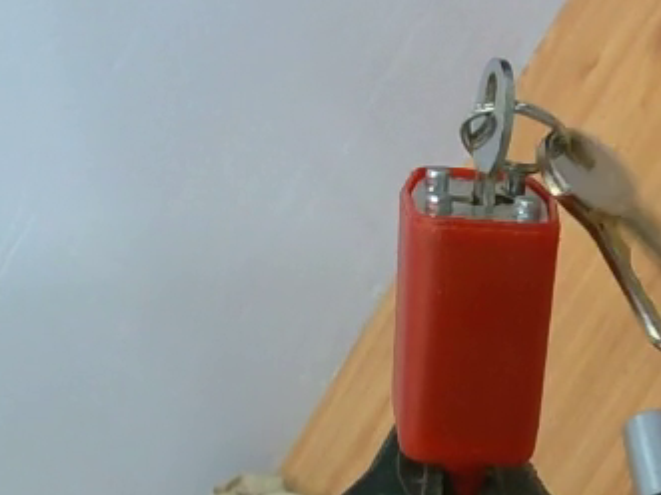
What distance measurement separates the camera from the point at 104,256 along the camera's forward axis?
0.600 metres

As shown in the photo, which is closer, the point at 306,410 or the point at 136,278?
the point at 136,278

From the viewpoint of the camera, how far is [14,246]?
58.6cm

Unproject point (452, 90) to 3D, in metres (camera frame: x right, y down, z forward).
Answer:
(0.090, -0.113, 0.632)

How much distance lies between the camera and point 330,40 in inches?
23.74

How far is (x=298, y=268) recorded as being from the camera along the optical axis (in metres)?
0.637

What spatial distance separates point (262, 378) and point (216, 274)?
0.087 metres

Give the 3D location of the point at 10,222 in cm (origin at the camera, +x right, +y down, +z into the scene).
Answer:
(-19.7, -1.4, 58.2)

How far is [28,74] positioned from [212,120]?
110 millimetres

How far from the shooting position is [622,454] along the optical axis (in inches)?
14.19

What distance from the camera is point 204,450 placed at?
0.652 metres

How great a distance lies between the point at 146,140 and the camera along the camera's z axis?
590 mm

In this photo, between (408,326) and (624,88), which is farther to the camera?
(624,88)

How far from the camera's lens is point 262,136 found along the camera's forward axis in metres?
0.607

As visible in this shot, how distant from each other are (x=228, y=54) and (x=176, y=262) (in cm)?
14.3

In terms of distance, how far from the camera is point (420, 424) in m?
0.102

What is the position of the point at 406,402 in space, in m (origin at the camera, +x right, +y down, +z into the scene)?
(0.009, 0.018, 0.102)

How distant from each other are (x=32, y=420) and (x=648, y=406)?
42.6 centimetres

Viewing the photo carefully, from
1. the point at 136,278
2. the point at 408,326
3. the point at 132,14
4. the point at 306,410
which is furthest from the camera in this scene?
the point at 306,410

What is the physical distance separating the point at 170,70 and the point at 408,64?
0.160m

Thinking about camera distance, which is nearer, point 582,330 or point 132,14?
point 582,330

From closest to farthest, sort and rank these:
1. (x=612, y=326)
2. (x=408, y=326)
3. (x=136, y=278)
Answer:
(x=408, y=326), (x=612, y=326), (x=136, y=278)

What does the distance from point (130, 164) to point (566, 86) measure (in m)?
0.290
